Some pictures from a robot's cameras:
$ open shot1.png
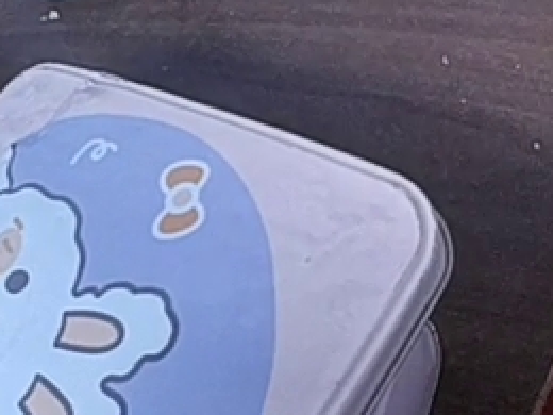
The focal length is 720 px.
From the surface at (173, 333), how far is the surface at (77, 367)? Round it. 3 cm
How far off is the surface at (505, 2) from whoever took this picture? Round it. 26 cm
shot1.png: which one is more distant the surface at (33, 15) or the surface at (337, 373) the surface at (33, 15)
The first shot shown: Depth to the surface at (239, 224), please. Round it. 18 cm
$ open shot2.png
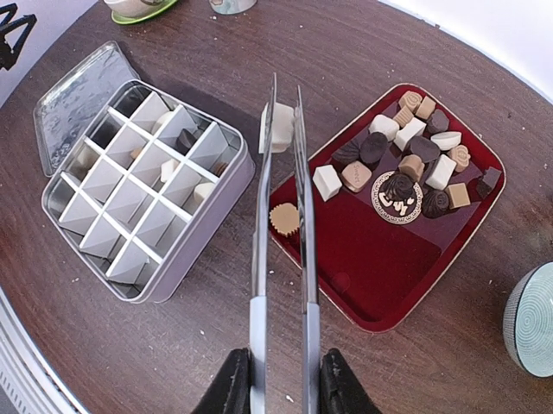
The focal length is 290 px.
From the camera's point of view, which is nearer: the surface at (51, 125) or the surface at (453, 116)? the surface at (453, 116)
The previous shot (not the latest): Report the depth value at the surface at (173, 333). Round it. 16 cm
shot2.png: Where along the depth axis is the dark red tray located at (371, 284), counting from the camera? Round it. 26 cm
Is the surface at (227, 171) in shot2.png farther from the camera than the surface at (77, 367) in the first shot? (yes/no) yes
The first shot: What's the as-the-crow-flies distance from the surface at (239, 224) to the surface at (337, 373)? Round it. 5 cm
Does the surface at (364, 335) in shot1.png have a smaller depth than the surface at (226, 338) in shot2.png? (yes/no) yes
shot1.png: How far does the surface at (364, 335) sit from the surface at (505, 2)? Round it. 16 cm
